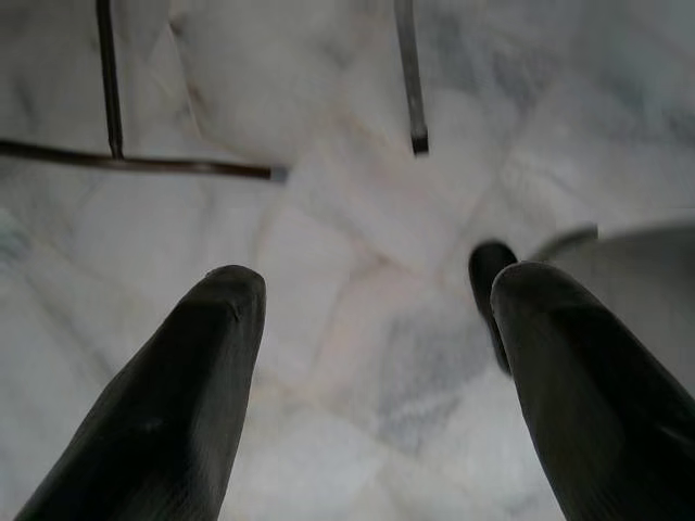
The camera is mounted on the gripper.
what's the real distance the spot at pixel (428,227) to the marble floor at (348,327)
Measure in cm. 19.0 cm
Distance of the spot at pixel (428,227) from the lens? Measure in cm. 63.8 cm
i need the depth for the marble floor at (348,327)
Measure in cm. 66.0 cm
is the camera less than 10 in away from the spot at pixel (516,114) no
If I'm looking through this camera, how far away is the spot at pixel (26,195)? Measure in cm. 83.9 cm
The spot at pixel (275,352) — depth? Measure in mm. 682 mm
